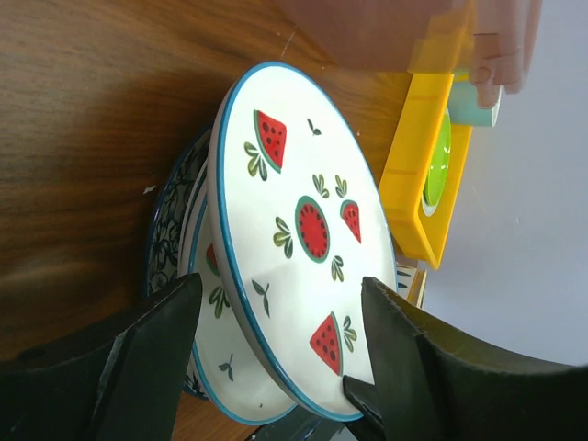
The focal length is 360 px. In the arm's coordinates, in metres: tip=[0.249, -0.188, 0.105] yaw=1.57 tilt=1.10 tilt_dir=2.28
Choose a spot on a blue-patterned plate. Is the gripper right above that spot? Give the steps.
Blue-patterned plate: pixel (172, 202)
Where the gripper would land: (250, 274)
Error right in the picture ≈ 0.000 m
Error up in the picture ≈ 0.027 m
Picture right, in the arm's axes = (cos(yaw), sin(yaw)) = (cos(1.57), sin(1.57)) = (0.001, 1.000)
Picture up, in the arm's axes = (-sin(yaw), cos(yaw)) = (-1.000, 0.001)
Move = error right × picture right + error up × picture up = 0.000 × (0.001, 1.000) + 0.027 × (-1.000, 0.001) = (-0.027, 0.000) m
Target = tip + move = (0.249, -0.188) + (-0.027, 0.000) = (0.222, -0.188) m
Length of the move = √((-0.027)² + 0.000²) = 0.027 m
Lined up (within 0.02 m)? 0.027 ≥ 0.02, so no
